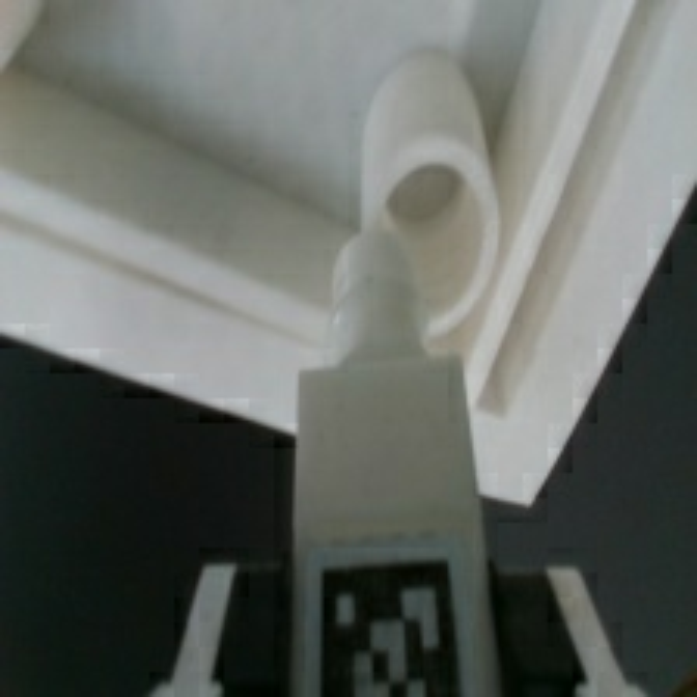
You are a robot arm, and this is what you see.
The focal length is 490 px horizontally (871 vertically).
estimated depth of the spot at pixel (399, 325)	86 mm
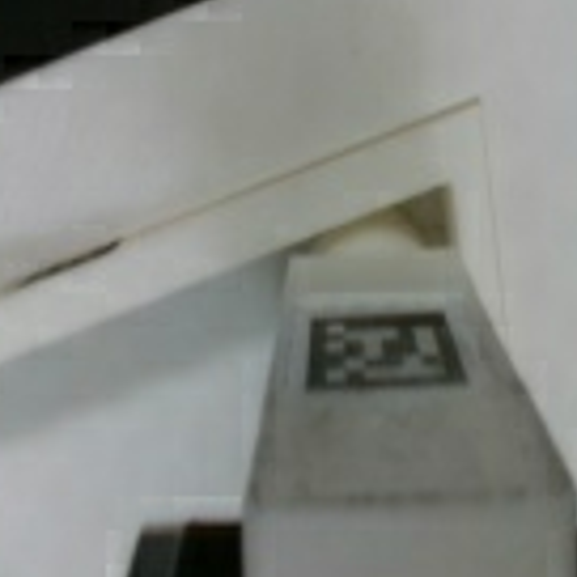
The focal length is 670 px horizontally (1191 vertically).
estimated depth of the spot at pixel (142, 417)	160 mm
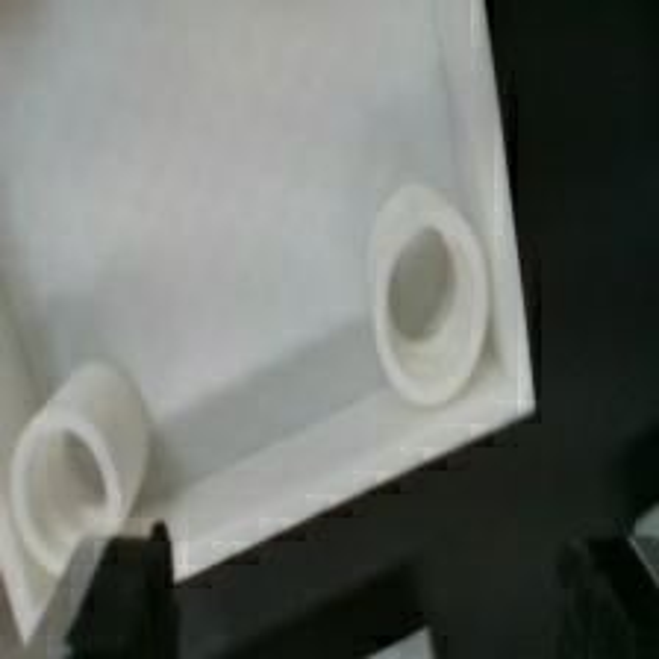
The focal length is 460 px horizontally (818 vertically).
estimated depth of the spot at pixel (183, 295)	159 mm
